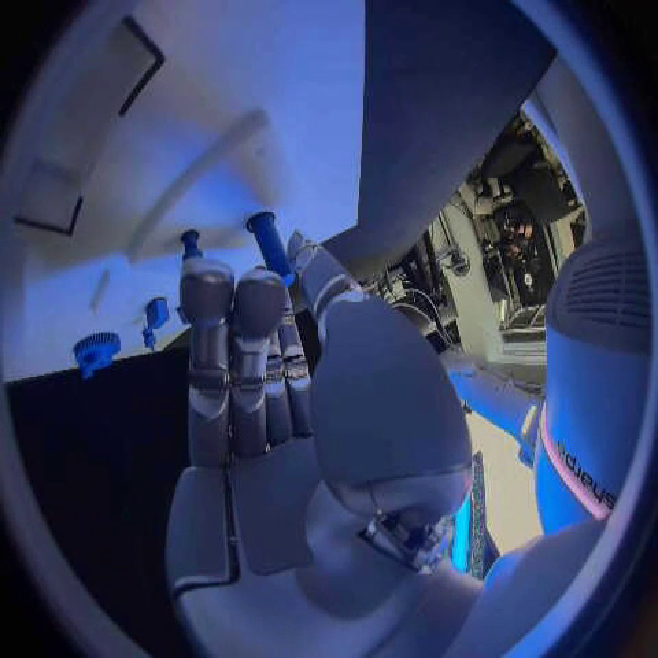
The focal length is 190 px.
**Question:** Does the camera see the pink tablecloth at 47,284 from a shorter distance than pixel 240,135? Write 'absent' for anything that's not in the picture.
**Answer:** absent

**Question:** How far are pixel 363,172 and pixel 358,192 from each other, in cm?
**Answer:** about 2.5 cm

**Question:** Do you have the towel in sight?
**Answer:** no

**Question:** Can you see the blue peg?
**Answer:** yes

